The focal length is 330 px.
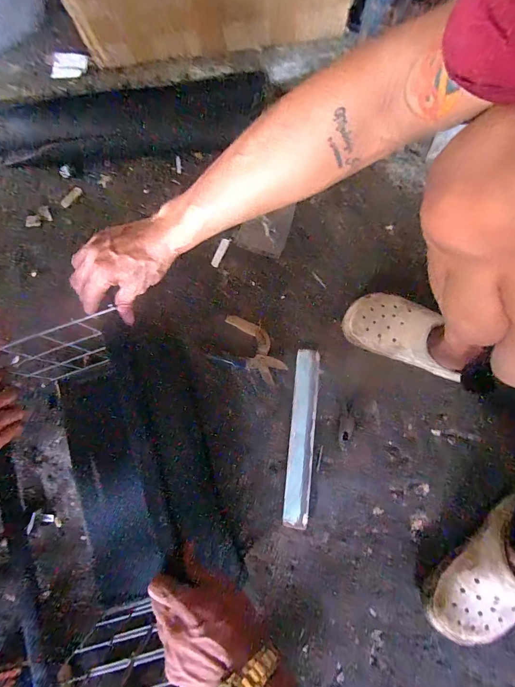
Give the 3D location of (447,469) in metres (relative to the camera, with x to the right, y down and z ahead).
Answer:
(0.309, 0.206, 0.533)

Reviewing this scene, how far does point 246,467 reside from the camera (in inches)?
23.23

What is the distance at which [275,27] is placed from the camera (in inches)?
23.85

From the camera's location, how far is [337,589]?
50.5cm

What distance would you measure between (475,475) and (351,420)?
0.660 feet

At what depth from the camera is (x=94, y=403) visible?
0.594 meters

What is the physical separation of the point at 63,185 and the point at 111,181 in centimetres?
9.9

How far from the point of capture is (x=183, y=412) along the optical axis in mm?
609

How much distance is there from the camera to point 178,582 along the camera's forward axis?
1.564 feet

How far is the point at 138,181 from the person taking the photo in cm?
70.2

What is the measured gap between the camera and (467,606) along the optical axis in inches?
17.99

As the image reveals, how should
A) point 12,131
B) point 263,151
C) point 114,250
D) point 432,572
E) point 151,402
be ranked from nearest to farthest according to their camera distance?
point 263,151, point 114,250, point 432,572, point 151,402, point 12,131

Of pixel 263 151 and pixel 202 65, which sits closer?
pixel 263 151

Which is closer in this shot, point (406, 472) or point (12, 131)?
point (406, 472)

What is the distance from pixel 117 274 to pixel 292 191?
21.0cm

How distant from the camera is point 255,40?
0.622 metres

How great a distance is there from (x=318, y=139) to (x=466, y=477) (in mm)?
533

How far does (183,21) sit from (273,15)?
6.20 inches

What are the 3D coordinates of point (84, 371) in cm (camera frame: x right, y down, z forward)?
(-31.2, 5.2, 58.5)

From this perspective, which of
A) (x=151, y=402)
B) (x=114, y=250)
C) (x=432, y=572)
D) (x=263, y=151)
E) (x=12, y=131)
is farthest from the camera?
(x=12, y=131)

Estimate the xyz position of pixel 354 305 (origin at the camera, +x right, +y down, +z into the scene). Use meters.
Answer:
(0.171, -0.066, 0.580)

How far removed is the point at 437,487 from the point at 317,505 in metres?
0.197
